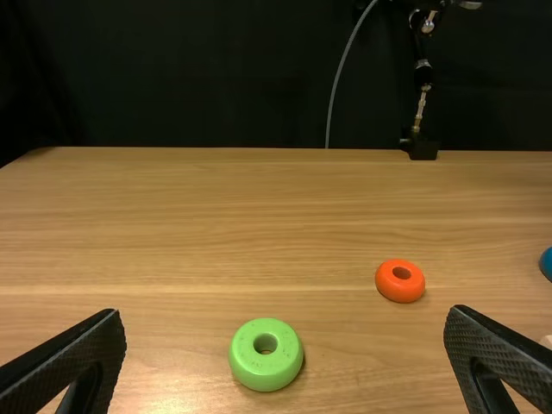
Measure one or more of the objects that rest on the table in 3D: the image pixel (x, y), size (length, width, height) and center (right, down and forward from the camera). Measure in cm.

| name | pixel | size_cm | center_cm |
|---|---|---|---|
| green ring | [266, 354] | [4.8, 4.6, 2.2] | [-0.8, 10.6, 23.7] |

